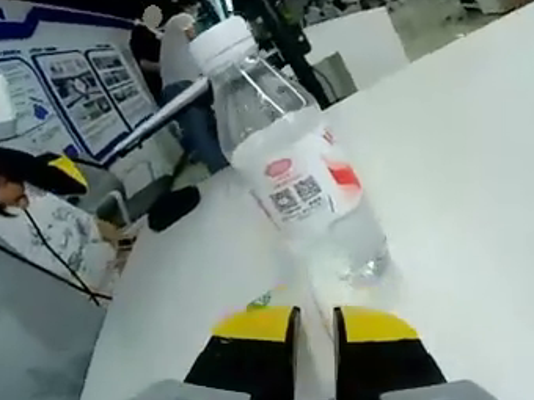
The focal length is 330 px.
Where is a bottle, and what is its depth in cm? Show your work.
Position in the image: (277, 143)
Edges: (247, 181), (329, 132)
Apparent span = √((329 − 247)² + (181 − 132)²) = 96 px
Actual span ≈ 4.8 cm
Depth = focal length × actual span / apparent span = 330 × 4.8 / 96 = 16.5 cm
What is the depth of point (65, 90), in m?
2.23
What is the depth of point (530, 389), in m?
0.09
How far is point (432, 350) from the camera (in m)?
0.14
